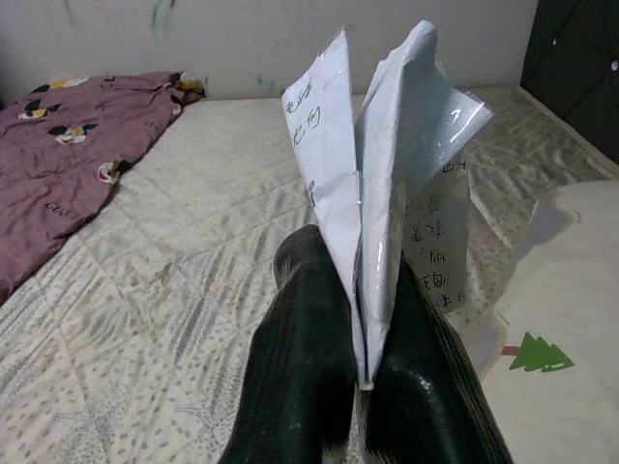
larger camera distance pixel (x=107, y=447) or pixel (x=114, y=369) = Pixel (x=114, y=369).
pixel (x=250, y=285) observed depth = 24.7 inches.
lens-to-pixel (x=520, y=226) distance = 27.6 inches.
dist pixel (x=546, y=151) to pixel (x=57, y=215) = 42.5 inches.
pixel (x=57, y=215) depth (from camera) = 32.2 inches.
